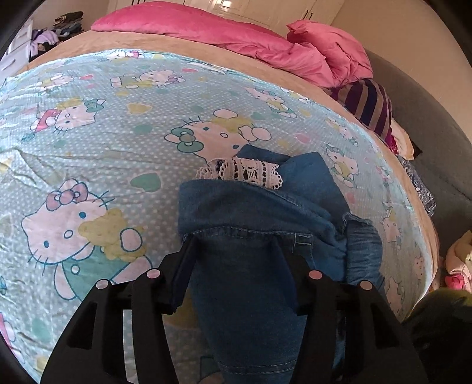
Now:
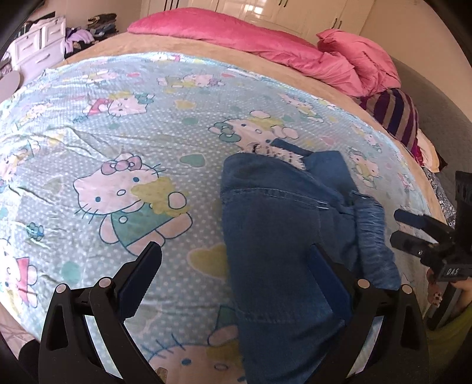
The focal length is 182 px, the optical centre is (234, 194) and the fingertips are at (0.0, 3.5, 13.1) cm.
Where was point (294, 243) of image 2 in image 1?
[274, 290]
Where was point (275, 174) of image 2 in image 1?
[244, 204]
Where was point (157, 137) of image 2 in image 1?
[104, 155]
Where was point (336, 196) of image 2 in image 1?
[326, 225]
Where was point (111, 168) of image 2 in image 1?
[56, 202]
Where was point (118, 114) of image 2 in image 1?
[65, 128]
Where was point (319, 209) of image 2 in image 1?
[302, 245]
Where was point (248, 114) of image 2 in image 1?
[211, 115]
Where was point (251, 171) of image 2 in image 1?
[211, 207]
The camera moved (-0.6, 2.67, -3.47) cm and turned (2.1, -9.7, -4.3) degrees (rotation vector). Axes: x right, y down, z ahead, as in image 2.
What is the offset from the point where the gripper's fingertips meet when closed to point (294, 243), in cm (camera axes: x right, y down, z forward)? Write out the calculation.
Same point in image 1: (274, 290)
Lens distortion: too large to triangulate
Depth ≈ 12.0 cm
Right of the camera ≈ 4.3 cm
Down from the camera ≈ 3.5 cm
From the fingertips = (right, down, depth) − fingertips = (4.3, 3.5, 12.0) − (0.0, 3.5, 13.1) = (4.3, 0.0, -1.1) cm
Would closing now pinch that exact spot? maybe
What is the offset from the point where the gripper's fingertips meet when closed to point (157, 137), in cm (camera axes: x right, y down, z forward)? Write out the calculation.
Same point in image 1: (104, 155)
Lens distortion: too large to triangulate
Depth ≈ 19.6 cm
Right of the camera ≈ -9.3 cm
Down from the camera ≈ -6.8 cm
From the fingertips = (right, down, depth) − fingertips = (-9.3, -6.8, 19.6) − (0.0, 3.5, 13.1) = (-9.3, -10.3, 6.5) cm
Would closing now pinch that exact spot? no
